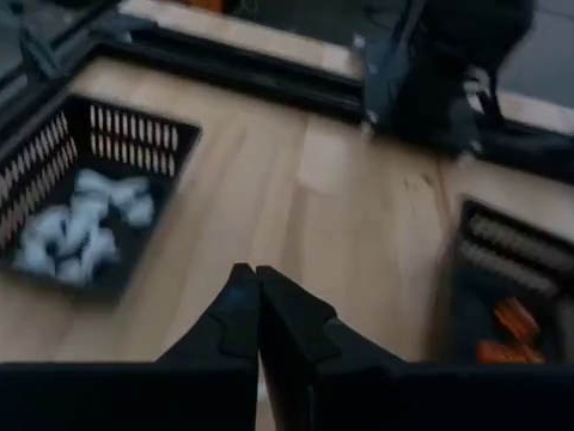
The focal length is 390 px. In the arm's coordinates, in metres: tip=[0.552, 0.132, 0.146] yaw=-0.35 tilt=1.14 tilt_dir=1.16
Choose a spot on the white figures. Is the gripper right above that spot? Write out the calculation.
White figures: pixel (85, 222)
Going straight down, the gripper lands: below the picture
Gap right in the picture ~ -0.098 m
Gap up in the picture ~ 0.127 m
Picture right, in the arm's axes = (cos(yaw), sin(yaw)) = (cos(-0.35), sin(-0.35)) = (0.939, -0.343)
Picture up, in the arm's axes = (-sin(yaw), cos(yaw)) = (0.343, 0.939)
Move = gap right * picture right + gap up * picture up = -0.098 * (0.939, -0.343) + 0.127 * (0.343, 0.939) = (-0.048, 0.153) m
New position = tip + move = (0.552, 0.132) + (-0.048, 0.153) = (0.504, 0.285) m
Length of the move = sqrt((-0.048)**2 + 0.153**2) = 0.160 m
Lined up (within 0.02 m)? 0.160 >= 0.02, so no
